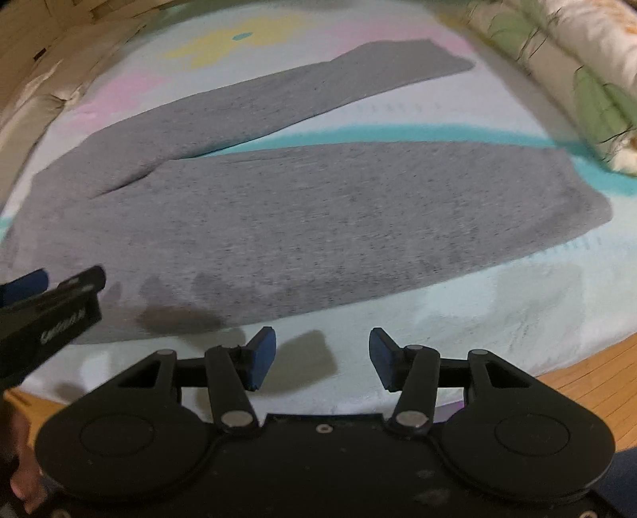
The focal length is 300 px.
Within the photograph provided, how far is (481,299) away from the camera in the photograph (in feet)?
0.776

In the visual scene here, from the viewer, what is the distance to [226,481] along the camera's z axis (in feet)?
0.130

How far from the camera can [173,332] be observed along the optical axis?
0.234 m

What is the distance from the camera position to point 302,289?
0.804 ft

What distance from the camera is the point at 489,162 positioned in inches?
11.71

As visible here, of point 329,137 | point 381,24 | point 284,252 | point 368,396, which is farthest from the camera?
point 381,24

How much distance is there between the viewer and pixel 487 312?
9.12 inches

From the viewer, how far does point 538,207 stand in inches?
10.60

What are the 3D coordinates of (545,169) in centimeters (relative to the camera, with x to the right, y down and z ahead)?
(29.2, -13.5, 29.1)

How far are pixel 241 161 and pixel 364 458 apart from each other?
12.65 inches

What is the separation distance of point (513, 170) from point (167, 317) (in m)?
0.415

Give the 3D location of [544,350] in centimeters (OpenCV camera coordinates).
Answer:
(21.1, 7.6, 21.6)

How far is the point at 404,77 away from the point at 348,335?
0.395m

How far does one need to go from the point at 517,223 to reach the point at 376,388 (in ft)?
0.737

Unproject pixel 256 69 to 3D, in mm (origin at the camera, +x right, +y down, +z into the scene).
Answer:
(-116, -346, 407)

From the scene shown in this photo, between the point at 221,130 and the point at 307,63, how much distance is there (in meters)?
0.216

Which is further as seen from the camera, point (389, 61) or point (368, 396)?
point (389, 61)

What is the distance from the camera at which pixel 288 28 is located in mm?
486

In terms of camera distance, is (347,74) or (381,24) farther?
(381,24)

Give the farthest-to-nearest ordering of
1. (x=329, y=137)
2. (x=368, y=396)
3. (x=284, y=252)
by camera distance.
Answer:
(x=329, y=137), (x=284, y=252), (x=368, y=396)

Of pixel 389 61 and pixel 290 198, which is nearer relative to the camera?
pixel 290 198

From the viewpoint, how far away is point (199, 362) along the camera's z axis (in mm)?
89

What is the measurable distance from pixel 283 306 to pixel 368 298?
0.229ft
